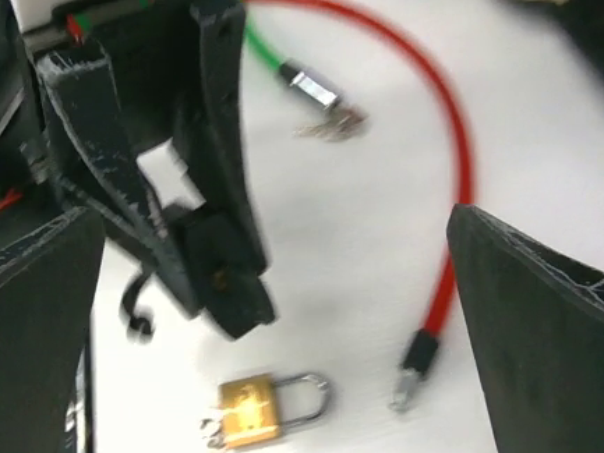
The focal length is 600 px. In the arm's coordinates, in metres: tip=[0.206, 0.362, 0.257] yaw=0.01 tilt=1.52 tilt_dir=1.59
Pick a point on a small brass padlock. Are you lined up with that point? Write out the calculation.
Small brass padlock: pixel (248, 404)
Where the gripper would land if lowered straight down: (342, 427)
Offset right in the image: about -0.054 m
Offset up in the image: about 0.012 m
Image right, in the arm's axes = (cos(yaw), sin(yaw)) = (cos(0.01), sin(0.01)) = (1.000, 0.010)
Image up, in the arm's axes = (-sin(yaw), cos(yaw)) = (-0.010, 1.000)
Move = offset right * image right + offset up * image up = -0.054 * (1.000, 0.010) + 0.012 * (-0.010, 1.000) = (-0.054, 0.011) m
New position = tip + move = (0.206, 0.362) + (-0.054, 0.011) = (0.152, 0.373) m
Distance to move = sqrt((-0.054)^2 + 0.011^2) = 0.055 m
Lined up (within 0.02 m)? 0.055 >= 0.02, so no
